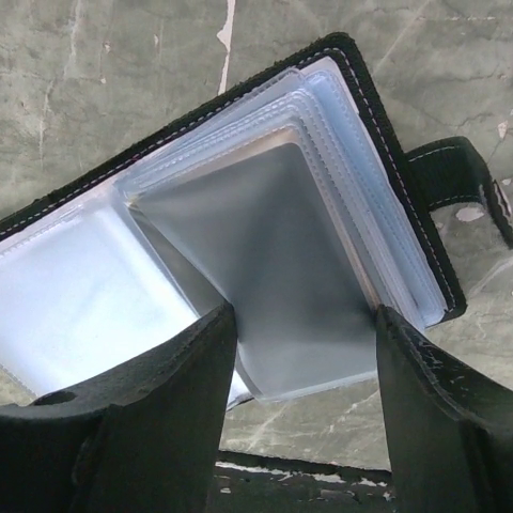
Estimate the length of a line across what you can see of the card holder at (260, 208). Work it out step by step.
Actual span ≈ 16.0 cm
Edges: (27, 386), (466, 140)
Span in the image = sqrt((466 - 27)^2 + (386 - 140)^2) = 503 px
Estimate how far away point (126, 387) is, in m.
0.080
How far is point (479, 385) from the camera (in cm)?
8.3
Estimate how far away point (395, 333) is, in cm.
11.5
